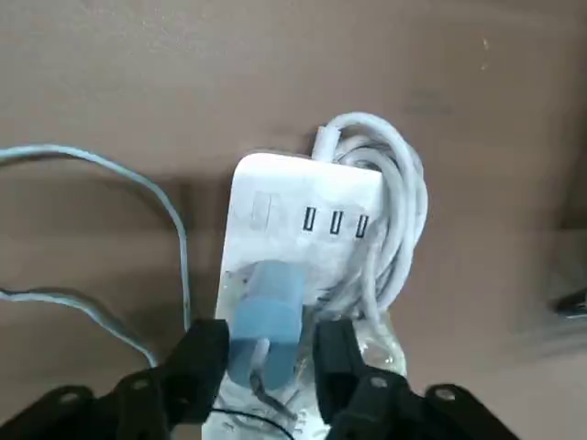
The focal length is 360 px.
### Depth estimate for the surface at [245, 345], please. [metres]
0.132 m

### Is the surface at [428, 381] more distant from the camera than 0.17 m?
yes

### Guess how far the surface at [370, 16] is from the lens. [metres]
0.194 m

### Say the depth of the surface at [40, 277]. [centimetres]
17.8 cm

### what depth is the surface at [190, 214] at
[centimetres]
19.3 cm

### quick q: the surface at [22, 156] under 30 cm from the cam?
yes

